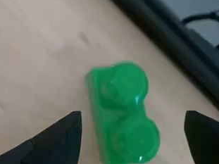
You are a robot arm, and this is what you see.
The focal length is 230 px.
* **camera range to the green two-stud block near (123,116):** 12.3 cm
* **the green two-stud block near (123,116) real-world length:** 5.1 cm
